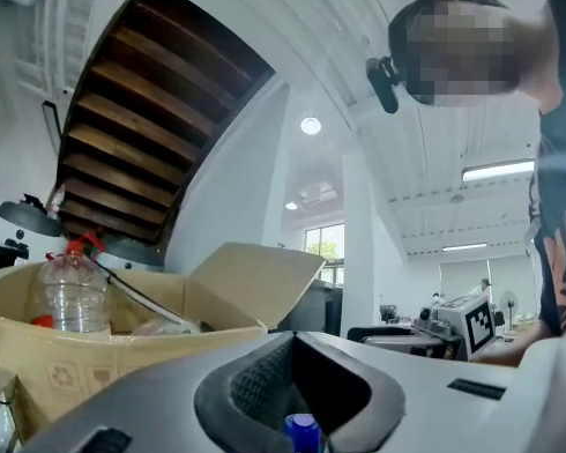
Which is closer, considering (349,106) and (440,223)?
(349,106)

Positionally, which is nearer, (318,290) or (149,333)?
(149,333)

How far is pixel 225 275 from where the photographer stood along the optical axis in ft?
1.980

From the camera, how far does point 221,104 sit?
4.139ft

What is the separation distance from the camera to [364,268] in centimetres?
121.8

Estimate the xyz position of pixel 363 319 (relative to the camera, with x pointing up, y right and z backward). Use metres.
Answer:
(-0.667, 0.581, -1.077)

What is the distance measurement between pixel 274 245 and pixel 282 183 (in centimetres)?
33.3

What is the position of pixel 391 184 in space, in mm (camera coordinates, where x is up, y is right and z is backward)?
(674, 1624, -2373)

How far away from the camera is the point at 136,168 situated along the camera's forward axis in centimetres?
137.3

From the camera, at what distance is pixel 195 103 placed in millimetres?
1246

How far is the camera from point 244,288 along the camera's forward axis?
501 millimetres

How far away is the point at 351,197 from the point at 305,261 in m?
1.201

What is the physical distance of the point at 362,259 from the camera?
4.114 feet

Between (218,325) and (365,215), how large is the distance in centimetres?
131.5

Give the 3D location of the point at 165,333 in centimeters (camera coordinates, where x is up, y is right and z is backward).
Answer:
(-23.6, -27.3, -31.4)

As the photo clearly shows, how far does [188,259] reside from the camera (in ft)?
4.133

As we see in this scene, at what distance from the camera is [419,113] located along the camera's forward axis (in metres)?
1.319

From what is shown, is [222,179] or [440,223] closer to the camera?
[222,179]

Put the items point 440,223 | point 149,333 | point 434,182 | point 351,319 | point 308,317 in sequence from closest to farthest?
point 149,333, point 308,317, point 351,319, point 434,182, point 440,223

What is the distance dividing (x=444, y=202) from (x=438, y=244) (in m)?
2.240

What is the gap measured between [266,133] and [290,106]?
0.877 feet

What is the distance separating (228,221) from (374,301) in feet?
3.720

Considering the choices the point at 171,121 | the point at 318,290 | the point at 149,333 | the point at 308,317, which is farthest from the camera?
the point at 171,121
